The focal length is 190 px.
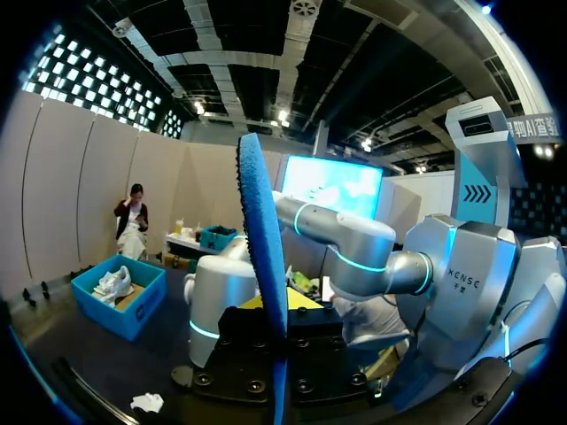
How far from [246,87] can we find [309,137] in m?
3.160

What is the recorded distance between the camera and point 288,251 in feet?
7.300

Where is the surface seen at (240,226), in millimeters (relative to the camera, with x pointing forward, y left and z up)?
(2436, 549, -127)

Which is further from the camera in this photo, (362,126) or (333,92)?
(362,126)

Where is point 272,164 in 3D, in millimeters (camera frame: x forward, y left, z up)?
(2358, 125, 677)

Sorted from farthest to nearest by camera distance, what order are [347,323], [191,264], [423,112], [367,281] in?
[423,112] > [191,264] > [347,323] > [367,281]

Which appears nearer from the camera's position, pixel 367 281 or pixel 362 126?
pixel 367 281

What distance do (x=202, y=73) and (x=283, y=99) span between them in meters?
2.632

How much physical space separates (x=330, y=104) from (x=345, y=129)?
4.234 ft

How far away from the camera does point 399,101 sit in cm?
358.8

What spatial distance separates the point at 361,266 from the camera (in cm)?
34.9

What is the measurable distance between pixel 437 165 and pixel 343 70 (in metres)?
5.430

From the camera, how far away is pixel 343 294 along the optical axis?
37.3 cm

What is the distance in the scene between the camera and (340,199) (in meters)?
1.841

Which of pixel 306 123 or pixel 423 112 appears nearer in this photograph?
pixel 423 112

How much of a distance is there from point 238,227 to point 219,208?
1.269 feet

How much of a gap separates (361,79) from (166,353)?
507.3 cm

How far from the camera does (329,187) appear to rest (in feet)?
6.178

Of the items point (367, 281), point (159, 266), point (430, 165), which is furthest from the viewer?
point (430, 165)

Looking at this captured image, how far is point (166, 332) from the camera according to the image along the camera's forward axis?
0.501m

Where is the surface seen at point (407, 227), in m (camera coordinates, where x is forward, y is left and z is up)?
(2.377, -1.903, -0.159)

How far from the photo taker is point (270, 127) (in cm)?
669.5

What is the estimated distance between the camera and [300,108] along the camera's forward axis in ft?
17.728
